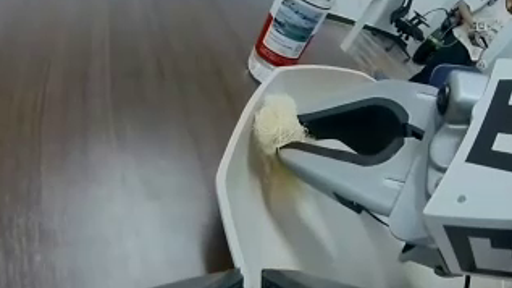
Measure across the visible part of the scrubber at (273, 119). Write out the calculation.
Real span ≈ 3.7 cm
Edges: (265, 98), (284, 145)
Span in the image = sqrt((284 - 265)^2 + (145 - 98)^2) = 51 px
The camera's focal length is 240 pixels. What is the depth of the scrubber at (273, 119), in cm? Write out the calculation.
Distance from the camera = focal length * real span / span in the image = 240 * 3.7 / 51 = 17.4 cm
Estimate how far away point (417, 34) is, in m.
3.387
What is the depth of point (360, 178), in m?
0.134
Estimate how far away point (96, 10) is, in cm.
30.5
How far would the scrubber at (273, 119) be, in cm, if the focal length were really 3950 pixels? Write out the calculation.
Distance from the camera = focal length * real span / span in the image = 3950 * 3.7 / 51 = 286.6 cm
